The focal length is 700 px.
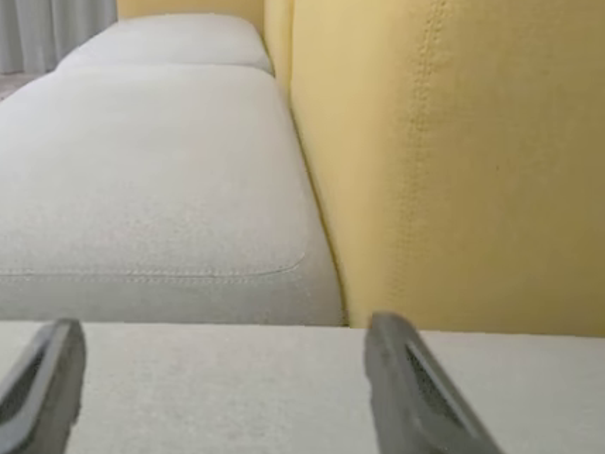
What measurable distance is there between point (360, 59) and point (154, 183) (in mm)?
248

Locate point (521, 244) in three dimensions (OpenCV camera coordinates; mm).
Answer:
(166, 15, 561)

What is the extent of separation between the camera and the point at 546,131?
0.529 meters

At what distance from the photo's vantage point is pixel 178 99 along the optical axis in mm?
1144

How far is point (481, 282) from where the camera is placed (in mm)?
574

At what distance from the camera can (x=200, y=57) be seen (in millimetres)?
1694

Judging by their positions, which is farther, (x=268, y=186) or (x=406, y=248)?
(x=268, y=186)

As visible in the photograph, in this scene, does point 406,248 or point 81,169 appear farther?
point 81,169

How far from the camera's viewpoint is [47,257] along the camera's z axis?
24.13 inches

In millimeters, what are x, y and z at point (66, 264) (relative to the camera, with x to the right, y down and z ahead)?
(-213, 33, 608)

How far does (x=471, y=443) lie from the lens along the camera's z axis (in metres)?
0.084

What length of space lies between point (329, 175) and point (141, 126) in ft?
1.008

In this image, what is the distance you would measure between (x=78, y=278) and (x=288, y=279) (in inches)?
7.51

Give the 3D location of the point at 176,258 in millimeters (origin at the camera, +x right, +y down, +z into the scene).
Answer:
(-115, 29, 624)

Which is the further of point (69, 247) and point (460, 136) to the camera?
point (69, 247)

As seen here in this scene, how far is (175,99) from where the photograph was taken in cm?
114.3

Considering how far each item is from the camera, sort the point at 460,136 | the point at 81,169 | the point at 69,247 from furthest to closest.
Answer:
the point at 81,169 > the point at 69,247 > the point at 460,136

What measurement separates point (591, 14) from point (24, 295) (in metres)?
0.491

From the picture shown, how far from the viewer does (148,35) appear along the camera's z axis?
6.914ft

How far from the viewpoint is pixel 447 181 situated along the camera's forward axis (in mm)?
547

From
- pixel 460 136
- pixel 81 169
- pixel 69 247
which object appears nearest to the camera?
pixel 460 136

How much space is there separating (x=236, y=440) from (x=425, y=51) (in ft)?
1.073

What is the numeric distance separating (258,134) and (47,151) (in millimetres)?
307
